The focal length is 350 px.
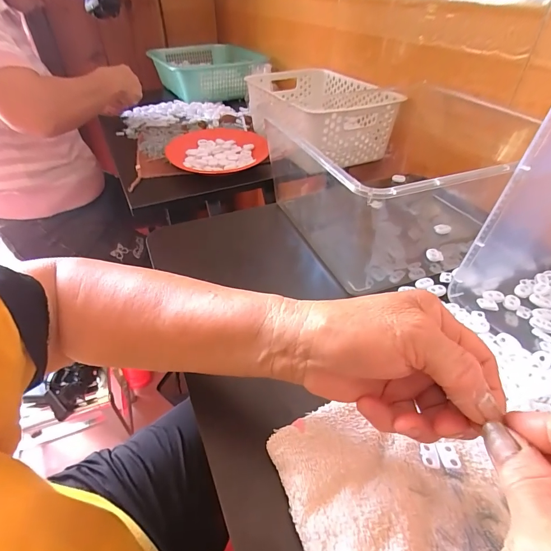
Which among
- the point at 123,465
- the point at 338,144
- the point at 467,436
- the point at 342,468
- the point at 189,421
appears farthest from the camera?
the point at 338,144

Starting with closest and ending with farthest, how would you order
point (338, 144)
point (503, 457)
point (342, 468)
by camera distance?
point (503, 457) < point (342, 468) < point (338, 144)

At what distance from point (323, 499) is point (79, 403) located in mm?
721

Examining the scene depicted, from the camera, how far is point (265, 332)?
0.707 ft

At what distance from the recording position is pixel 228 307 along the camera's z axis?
0.752ft

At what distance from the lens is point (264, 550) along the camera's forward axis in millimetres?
220

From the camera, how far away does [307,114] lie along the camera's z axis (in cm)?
57.1

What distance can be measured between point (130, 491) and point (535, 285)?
0.512m

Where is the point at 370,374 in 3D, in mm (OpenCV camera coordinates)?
(53, 56, 194)

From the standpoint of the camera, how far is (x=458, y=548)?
208 millimetres

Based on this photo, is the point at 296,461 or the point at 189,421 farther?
the point at 189,421

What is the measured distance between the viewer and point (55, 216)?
764 millimetres

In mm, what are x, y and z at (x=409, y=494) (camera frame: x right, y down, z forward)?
(88, 145, 226)

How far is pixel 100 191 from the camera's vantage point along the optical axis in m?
0.838

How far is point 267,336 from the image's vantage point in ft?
0.705

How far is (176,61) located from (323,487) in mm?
1331

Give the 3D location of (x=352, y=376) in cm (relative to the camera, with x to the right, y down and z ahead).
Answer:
(4.4, 5.8, 19.8)

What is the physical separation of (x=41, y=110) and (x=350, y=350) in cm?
61.6

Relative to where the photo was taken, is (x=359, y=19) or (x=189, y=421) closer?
(x=189, y=421)

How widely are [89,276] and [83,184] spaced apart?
2.095 feet

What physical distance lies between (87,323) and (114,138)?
0.678 meters

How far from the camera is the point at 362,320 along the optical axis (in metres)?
0.194

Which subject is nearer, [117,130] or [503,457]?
[503,457]
